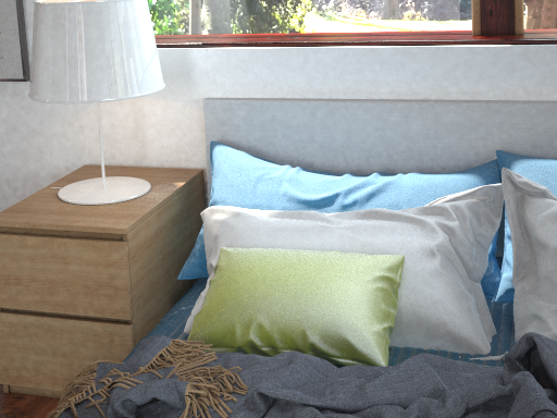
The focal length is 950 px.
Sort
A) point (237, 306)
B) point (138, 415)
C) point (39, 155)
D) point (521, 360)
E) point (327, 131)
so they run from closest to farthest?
point (521, 360) < point (138, 415) < point (237, 306) < point (327, 131) < point (39, 155)

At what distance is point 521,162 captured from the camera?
2674 mm

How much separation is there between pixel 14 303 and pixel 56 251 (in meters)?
0.21

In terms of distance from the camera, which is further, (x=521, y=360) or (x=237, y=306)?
(x=237, y=306)

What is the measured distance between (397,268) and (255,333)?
377 mm

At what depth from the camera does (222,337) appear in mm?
2251

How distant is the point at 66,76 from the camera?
258cm

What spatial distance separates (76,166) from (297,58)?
88cm

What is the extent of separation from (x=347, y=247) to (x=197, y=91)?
89cm

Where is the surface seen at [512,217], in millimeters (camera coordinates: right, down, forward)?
(568, 14, 2395)

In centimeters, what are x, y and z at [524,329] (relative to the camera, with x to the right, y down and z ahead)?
(56, 27, 230)

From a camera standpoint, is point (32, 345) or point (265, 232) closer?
point (265, 232)

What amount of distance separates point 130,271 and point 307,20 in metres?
1.01

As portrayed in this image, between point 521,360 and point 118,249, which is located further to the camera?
point 118,249

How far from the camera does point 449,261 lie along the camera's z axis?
2378 mm

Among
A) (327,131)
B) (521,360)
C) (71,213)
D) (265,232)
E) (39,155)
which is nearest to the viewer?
(521,360)

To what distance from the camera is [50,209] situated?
271 centimetres

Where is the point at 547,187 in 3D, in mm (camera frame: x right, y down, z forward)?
(709, -62, 2593)

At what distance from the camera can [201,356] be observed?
2.14 m

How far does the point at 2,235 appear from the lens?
8.62 ft

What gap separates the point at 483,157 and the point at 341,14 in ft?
2.04

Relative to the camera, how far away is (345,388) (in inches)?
71.7

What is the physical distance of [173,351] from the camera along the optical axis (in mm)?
2159
